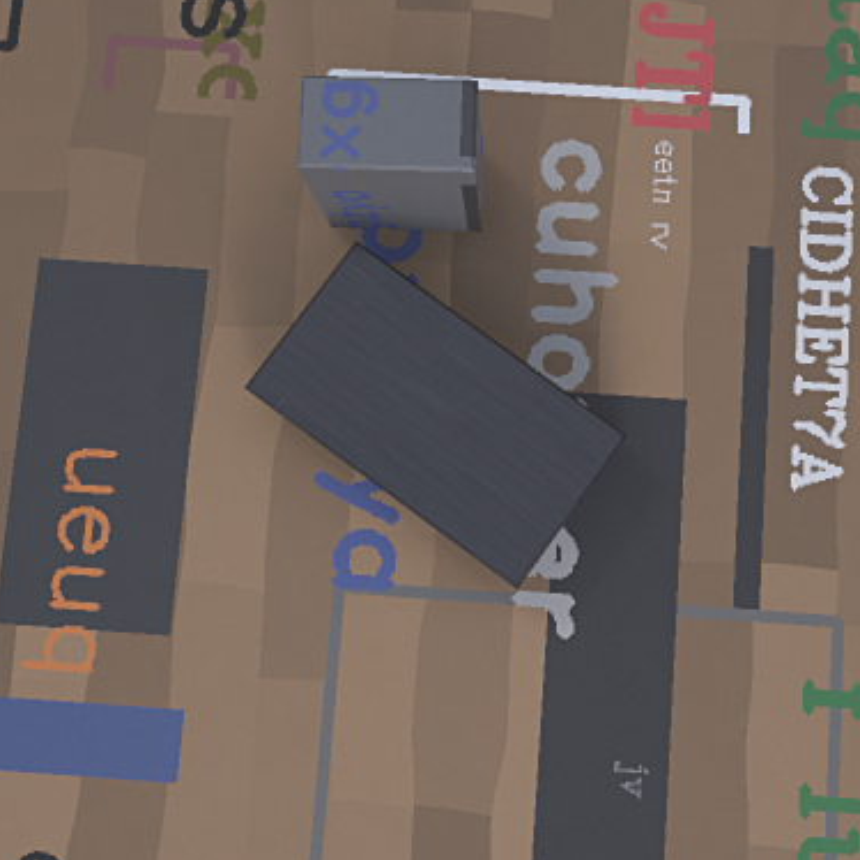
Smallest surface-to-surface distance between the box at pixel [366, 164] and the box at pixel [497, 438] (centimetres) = 0.7
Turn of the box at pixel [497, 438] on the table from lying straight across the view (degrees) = 36
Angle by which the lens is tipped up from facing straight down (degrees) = 6
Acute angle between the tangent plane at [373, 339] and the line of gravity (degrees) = 90
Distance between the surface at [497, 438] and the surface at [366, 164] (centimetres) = 7.4
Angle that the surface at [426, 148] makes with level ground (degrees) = 0
